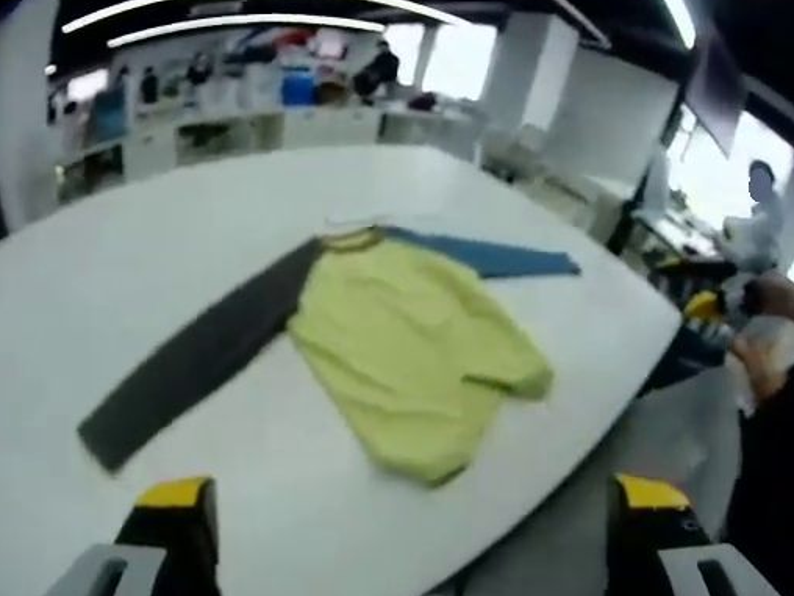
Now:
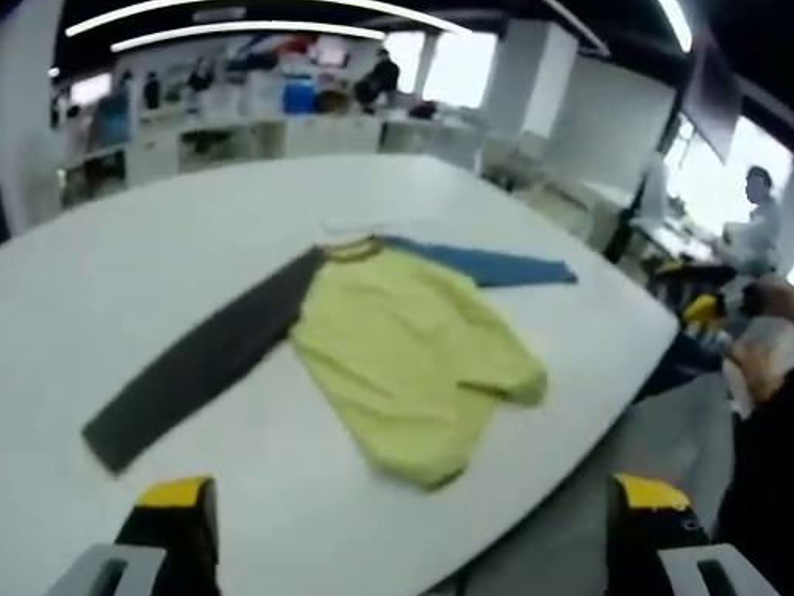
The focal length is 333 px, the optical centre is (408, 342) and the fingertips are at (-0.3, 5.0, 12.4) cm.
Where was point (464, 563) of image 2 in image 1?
[465, 565]
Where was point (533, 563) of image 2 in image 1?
[537, 563]
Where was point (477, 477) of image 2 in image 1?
[481, 474]
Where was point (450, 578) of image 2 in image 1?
[451, 579]
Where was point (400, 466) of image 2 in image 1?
[402, 464]
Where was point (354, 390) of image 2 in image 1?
[355, 387]
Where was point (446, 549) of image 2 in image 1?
[447, 550]
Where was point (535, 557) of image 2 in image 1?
[538, 557]
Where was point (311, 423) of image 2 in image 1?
[312, 419]
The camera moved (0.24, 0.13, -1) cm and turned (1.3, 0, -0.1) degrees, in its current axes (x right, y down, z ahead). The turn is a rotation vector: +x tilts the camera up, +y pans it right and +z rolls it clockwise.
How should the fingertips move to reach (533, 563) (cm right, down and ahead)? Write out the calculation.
In image 1: (537, 563)
Lens distortion: too large to triangulate
Depth ≈ 25.3 cm
Right of the camera ≈ 12.1 cm
Down from the camera ≈ 21.4 cm
Offset = (right, down, depth) − fingertips = (12.1, 21.4, 25.3) − (-0.3, 5.0, 12.4) = (12.4, 16.4, 12.9) cm
If I closed now, would that point be between the fingertips? no
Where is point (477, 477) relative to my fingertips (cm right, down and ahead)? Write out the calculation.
In image 1: (481, 474)
Lens distortion: small
With the camera's turn undone = (481, 474) rotated by (-1.3, 0, 0.1) degrees = (481, 483)
Shift in y = 483 − 477 = 6 px, too small to triangulate
Depth ≈ 31.8 cm
Right of the camera ≈ 7.1 cm
Down from the camera ≈ 13.9 cm
Offset = (right, down, depth) − fingertips = (7.1, 13.9, 31.8) − (-0.3, 5.0, 12.4) = (7.4, 8.9, 19.4) cm
If I closed now, would that point be between the fingertips? no
